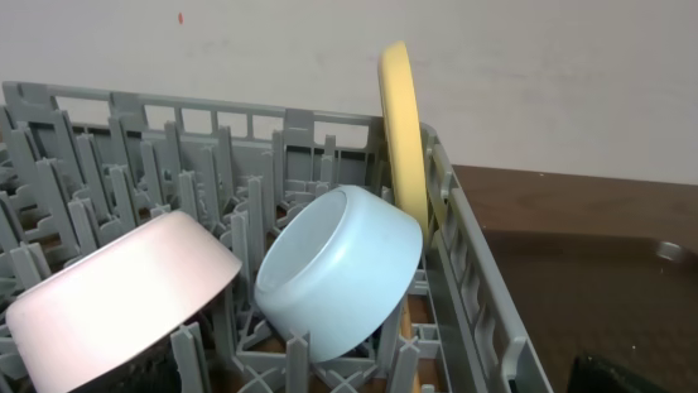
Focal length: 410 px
(1) Okay so which is closer to the fingers, the white-pink bowl at (95, 315) or the brown tray at (620, 297)?
[A] the brown tray [B] the white-pink bowl
Solution: [B] the white-pink bowl
